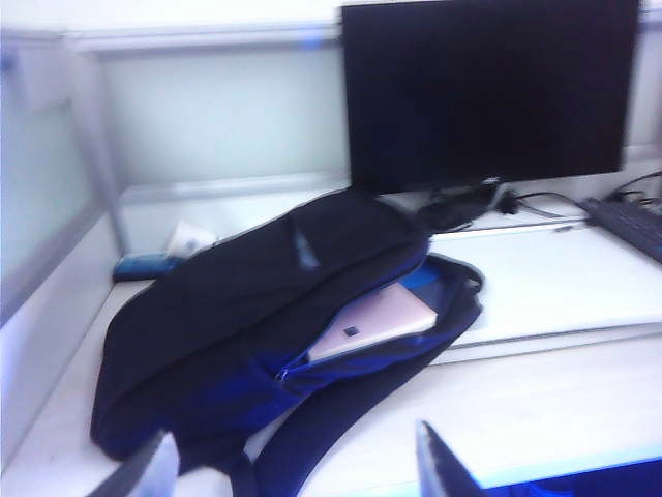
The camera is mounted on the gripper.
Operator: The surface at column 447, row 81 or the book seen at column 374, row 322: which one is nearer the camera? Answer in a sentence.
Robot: Comparing the surface at column 447, row 81 with the book seen at column 374, row 322, the nearer to the camera is the book seen at column 374, row 322.
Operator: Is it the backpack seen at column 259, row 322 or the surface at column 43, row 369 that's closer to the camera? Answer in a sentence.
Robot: In the depth comparison of the backpack seen at column 259, row 322 and the surface at column 43, row 369, the closer one is the backpack seen at column 259, row 322.
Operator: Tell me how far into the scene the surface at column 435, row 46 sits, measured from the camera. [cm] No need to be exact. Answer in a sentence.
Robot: The surface at column 435, row 46 has a depth from the camera of 78 cm.
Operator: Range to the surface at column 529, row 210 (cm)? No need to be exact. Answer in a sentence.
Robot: The surface at column 529, row 210 has a depth from the camera of 97 cm.
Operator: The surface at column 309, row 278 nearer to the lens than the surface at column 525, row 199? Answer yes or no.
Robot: Yes.
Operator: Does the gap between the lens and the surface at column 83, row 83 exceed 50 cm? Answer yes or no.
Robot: Yes.
